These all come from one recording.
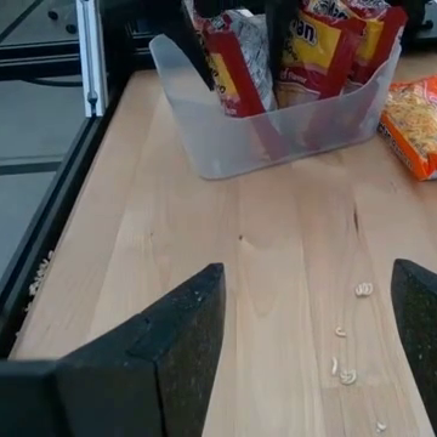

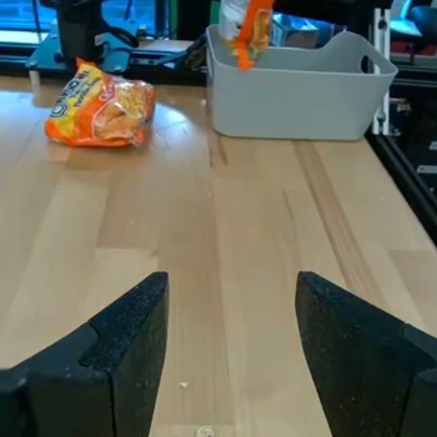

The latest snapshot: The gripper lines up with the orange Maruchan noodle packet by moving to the left.
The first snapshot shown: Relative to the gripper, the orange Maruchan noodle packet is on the right.
